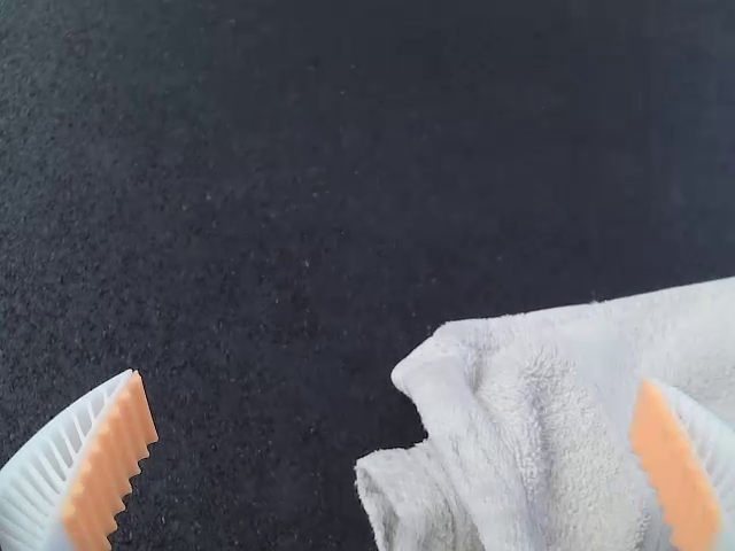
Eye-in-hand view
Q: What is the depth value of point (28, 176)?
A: 0.218 metres
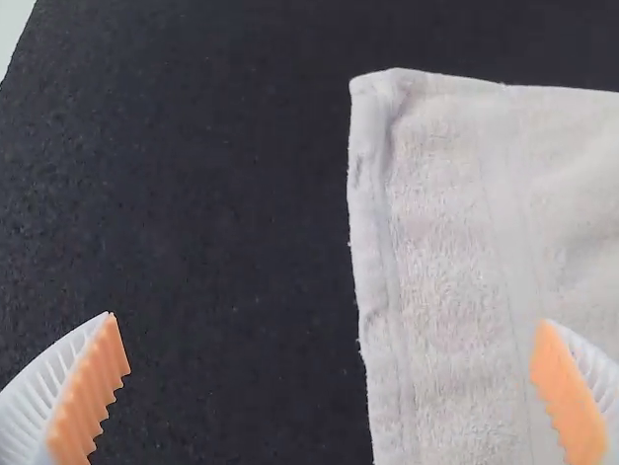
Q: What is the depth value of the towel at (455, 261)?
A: 0.234 metres
